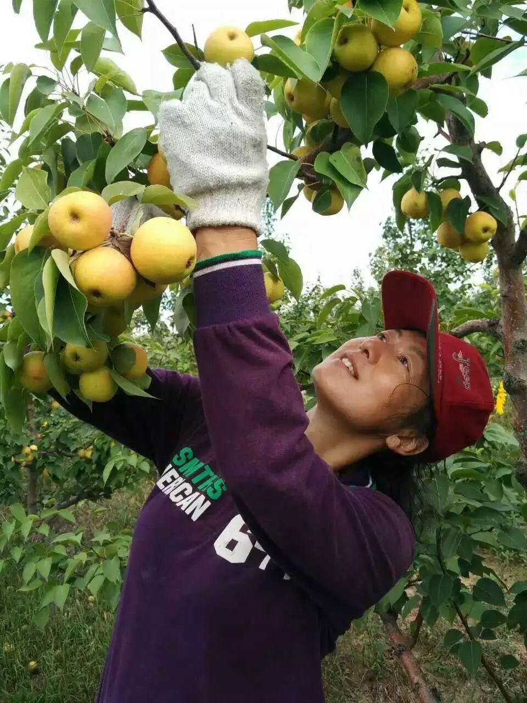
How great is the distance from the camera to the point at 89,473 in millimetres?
4047

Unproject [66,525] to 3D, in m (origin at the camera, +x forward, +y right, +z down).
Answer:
(4.99, -1.63, 1.44)

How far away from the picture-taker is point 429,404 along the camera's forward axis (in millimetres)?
1482

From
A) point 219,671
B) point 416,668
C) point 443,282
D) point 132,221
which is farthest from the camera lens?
point 443,282

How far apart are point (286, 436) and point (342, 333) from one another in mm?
1312

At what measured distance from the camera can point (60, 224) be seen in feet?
2.75

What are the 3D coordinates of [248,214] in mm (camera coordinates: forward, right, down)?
(987, -24, -225)

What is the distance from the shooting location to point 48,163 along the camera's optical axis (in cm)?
106

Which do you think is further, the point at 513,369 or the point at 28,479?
the point at 28,479

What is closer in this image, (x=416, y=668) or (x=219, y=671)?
(x=219, y=671)

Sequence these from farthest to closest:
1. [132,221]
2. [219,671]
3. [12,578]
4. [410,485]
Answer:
[12,578] > [410,485] > [219,671] > [132,221]

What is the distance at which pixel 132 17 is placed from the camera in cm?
102

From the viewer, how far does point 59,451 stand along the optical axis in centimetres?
410

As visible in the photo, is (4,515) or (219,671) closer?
(219,671)

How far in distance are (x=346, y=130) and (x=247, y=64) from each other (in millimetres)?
361

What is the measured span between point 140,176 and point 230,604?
0.82 metres

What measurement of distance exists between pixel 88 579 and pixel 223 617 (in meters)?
1.38

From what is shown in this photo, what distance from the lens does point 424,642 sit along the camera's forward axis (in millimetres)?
3314

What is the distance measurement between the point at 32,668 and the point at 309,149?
3.04 meters

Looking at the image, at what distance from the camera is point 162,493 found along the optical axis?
1411 mm

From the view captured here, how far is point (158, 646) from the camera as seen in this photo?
3.89 ft

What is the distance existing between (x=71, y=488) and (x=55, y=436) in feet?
1.55

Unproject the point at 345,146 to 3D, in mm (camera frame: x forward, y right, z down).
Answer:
(1169, 159, -397)
